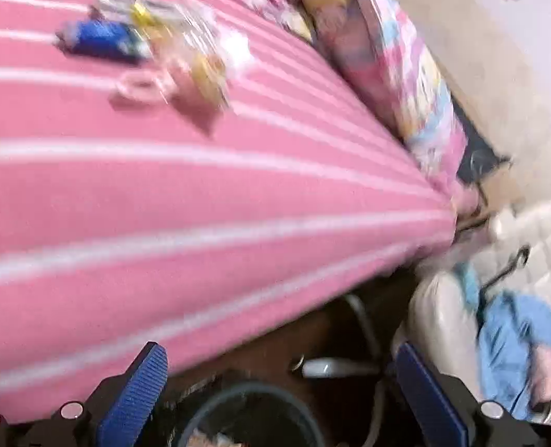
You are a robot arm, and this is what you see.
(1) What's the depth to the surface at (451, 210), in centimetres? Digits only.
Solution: 106.5
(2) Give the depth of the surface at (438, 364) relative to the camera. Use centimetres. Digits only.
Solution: 52.9
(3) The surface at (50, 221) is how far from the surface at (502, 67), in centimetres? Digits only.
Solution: 192.0
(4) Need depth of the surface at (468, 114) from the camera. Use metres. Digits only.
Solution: 1.385
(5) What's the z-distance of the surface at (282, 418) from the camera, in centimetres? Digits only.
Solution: 44.0
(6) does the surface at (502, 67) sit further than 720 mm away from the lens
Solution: yes
